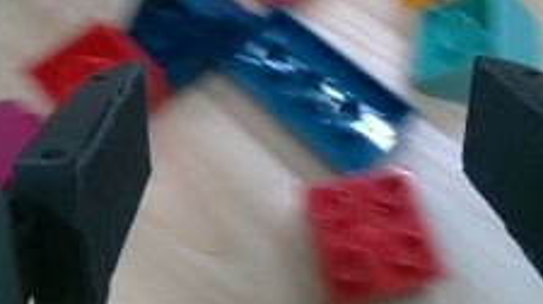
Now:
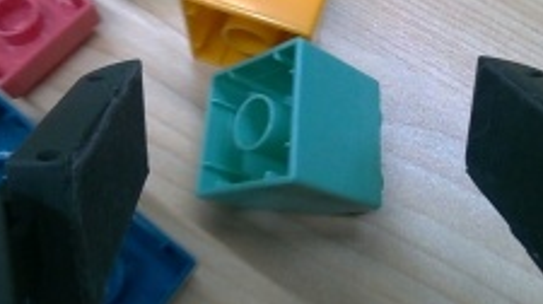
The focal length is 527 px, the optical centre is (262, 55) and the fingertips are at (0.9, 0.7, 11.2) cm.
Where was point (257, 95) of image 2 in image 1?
[460, 15]
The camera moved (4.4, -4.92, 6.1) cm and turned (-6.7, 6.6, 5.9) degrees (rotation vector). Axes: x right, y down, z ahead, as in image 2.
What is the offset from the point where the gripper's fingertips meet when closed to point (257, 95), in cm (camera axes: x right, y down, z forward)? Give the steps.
In image 1: (460, 15)
Lens distortion: small
Corrected for the turn = (460, 15) rotated by (6.7, -6.6, -5.9) degrees = (388, -62)
Disparity in y = -62 - 95 = -157 px
Pixels from centre = -62 - 55 = -117 px
Depth = (focal length * move down - pixels from centre * move ahead) / disparity = (527 * (-4.92) - (-117) * 6.1) / (-157) = (-2592.84 - (-713.7)) / (-157) = -1879.14 / (-157) = 12.0 cm
Right of the camera = (x - centre x) * depth / focal length = (257 - 262) * 12.0 / 527 = -0.1 cm
Down from the camera = (y - centre y) * depth / focal length = (95 - 55) * 12.0 / 527 = 0.9 cm
Offset = (right, down, depth) - fingertips = (-0.1, 0.9, 12.0) - (0.9, 0.7, 11.2) = (-1.0, 0.2, 0.8) cm
Between the fingers? maybe
